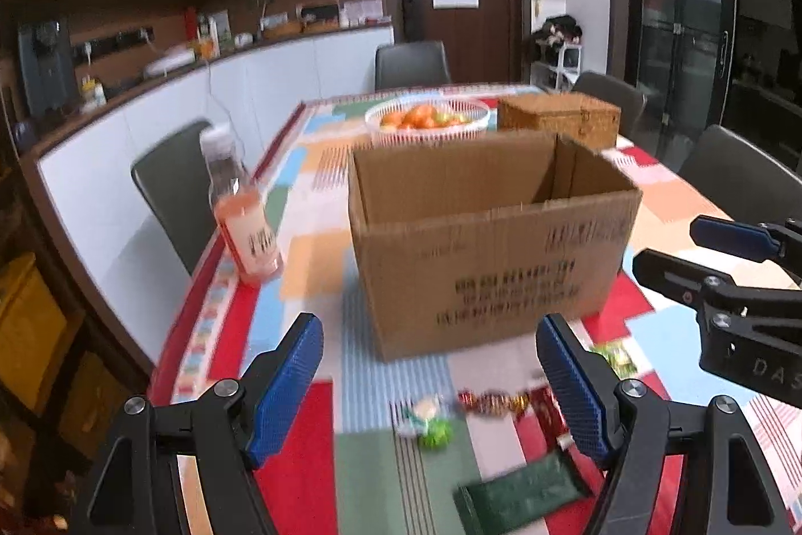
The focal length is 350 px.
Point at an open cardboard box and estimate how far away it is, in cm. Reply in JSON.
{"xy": [491, 237], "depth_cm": 23.8}
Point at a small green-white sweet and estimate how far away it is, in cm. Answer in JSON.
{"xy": [434, 425], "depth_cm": 23.2}
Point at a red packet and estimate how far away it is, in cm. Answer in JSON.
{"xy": [551, 415], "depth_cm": 24.3}
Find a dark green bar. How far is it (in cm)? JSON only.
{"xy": [519, 495], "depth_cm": 18.9}
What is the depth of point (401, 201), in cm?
37.2
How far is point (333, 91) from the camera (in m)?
1.91
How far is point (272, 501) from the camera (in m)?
0.19
